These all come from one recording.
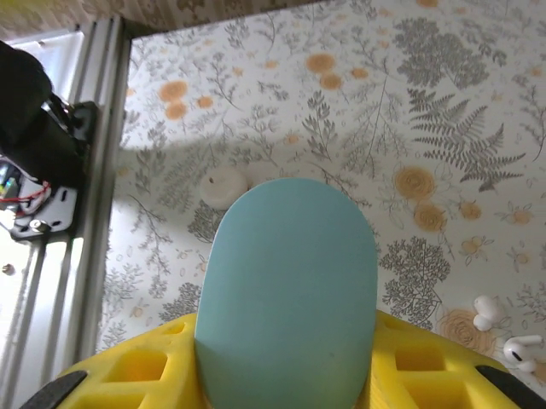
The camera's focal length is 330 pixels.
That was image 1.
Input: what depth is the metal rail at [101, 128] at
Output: Roughly 428 millimeters
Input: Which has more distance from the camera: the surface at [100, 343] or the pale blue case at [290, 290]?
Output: The surface at [100, 343]
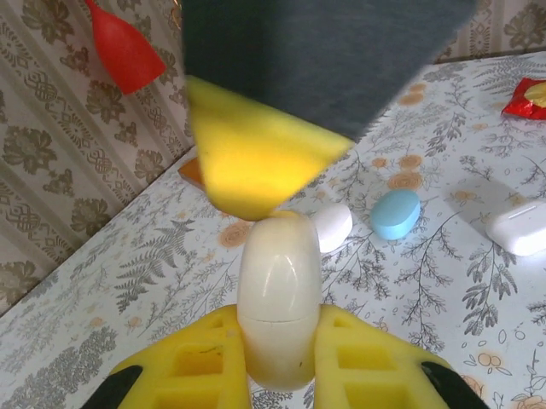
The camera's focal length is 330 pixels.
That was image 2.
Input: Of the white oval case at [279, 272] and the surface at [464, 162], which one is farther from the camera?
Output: The surface at [464, 162]
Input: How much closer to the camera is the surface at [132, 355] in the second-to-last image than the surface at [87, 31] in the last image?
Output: 458 millimeters
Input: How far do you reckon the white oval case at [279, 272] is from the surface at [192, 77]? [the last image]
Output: Roughly 44 millimeters
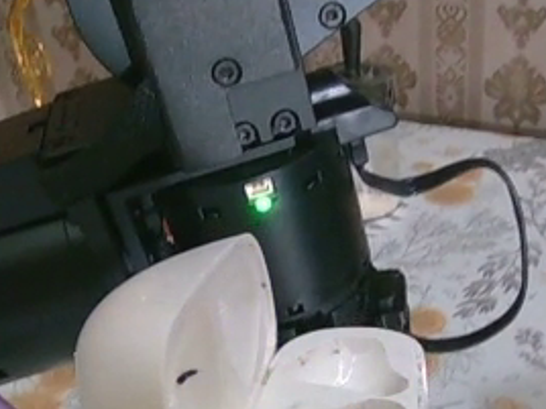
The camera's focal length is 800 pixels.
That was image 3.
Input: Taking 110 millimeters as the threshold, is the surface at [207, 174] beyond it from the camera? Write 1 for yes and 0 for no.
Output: 1
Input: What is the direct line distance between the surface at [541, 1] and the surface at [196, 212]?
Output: Roughly 602 millimeters
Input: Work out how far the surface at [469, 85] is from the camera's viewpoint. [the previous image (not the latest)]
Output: Roughly 517 millimeters
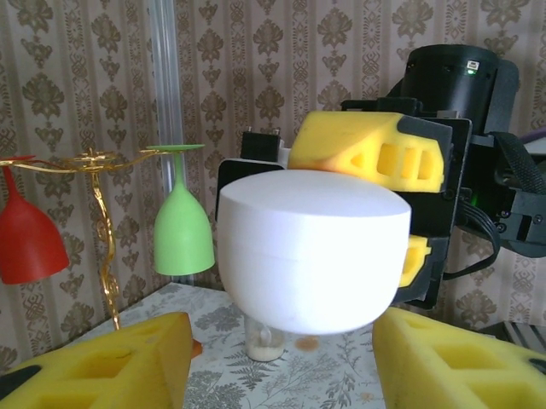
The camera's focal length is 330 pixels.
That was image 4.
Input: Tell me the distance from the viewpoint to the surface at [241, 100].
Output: Roughly 745 millimeters
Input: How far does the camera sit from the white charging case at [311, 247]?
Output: Roughly 55 millimeters
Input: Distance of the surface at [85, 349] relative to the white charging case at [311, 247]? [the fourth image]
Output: Roughly 52 millimeters
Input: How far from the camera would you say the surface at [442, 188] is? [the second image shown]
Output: Roughly 371 millimeters
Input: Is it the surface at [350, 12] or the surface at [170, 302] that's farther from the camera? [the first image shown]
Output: The surface at [350, 12]
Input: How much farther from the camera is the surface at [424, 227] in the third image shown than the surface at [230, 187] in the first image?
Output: 257 millimeters
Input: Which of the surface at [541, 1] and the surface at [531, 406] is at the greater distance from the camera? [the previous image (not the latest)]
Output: The surface at [541, 1]
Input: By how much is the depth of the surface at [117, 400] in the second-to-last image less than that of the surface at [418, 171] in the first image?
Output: 267 millimeters
